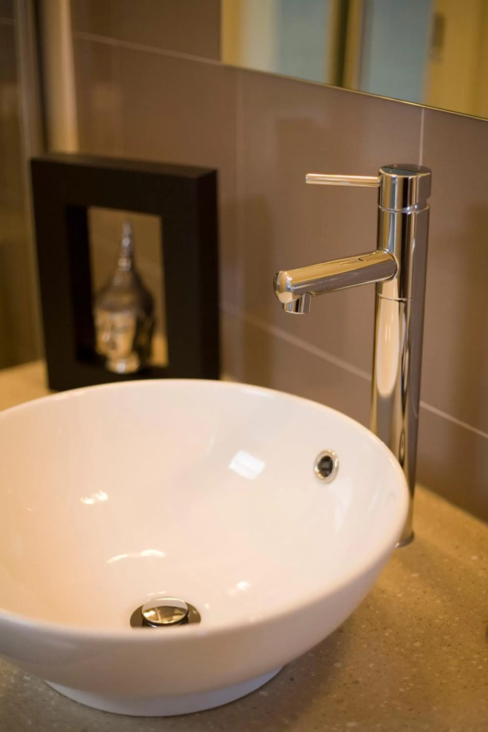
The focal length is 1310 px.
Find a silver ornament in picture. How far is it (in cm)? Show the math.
Location: (125, 315)
Edges: (124, 372), (127, 222)
Apparent size = sqrt((127 - 124)^2 + (372 - 222)^2) = 150 px
Actual size ≈ 16.5 cm
Distance from the camera = focal length * actual size / apparent size = 1310 * 16.5 / 150 = 144.1 cm
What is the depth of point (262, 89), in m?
1.35
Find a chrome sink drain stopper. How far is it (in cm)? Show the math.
Location: (164, 613)
Edges: (130, 617), (198, 610)
Apparent size = sqrt((198 - 130)^2 + (617 - 610)^2) = 68 px
Actual size ≈ 5.7 cm
Distance from the camera = focal length * actual size / apparent size = 1310 * 5.7 / 68 = 109.8 cm
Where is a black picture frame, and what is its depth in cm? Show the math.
Location: (178, 259)
Edges: (101, 158), (151, 378)
Apparent size = sqrt((151 - 101)^2 + (378 - 158)^2) = 226 px
Actual size ≈ 23.9 cm
Distance from the camera = focal length * actual size / apparent size = 1310 * 23.9 / 226 = 138.5 cm
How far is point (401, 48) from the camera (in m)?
1.17
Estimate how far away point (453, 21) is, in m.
1.12
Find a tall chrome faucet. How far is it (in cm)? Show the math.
Location: (391, 301)
Edges: (380, 170), (403, 544)
Apparent size = sqrt((403 - 380)^2 + (544 - 170)^2) = 375 px
Actual size ≈ 32.6 cm
Distance from the camera = focal length * actual size / apparent size = 1310 * 32.6 / 375 = 113.9 cm
